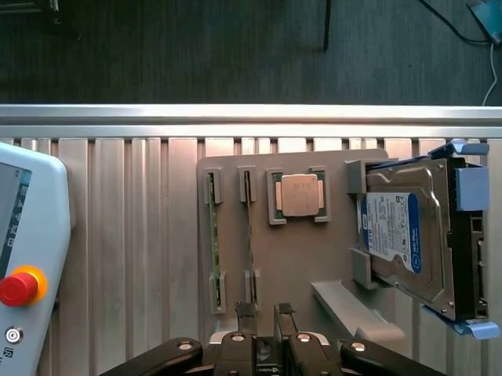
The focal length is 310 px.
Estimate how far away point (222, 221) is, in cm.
33.1
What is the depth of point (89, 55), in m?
1.165
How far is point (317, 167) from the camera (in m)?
0.325
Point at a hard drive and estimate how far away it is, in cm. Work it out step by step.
Position in the image: (408, 235)
Endpoints: (422, 158), (422, 301)
Span in the image = 301 - 158 = 143 px
True span ≈ 10.2 cm
Depth = focal length · true span / span in the image = 310 · 10.2 / 143 = 22.1 cm
